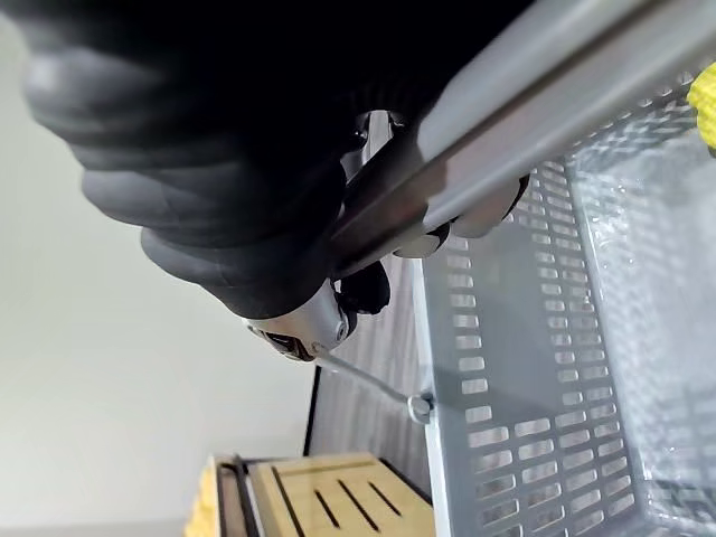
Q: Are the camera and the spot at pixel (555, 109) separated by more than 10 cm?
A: No
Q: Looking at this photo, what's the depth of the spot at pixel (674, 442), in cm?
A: Somewhere near 23.1 cm.
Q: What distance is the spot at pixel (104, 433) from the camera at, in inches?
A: Its depth is about 59.6 in.
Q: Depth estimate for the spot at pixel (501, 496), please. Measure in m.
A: Estimated at 0.207 m.
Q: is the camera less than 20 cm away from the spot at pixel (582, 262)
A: No
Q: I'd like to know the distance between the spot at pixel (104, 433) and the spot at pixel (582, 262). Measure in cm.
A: Just about 192.1 cm.
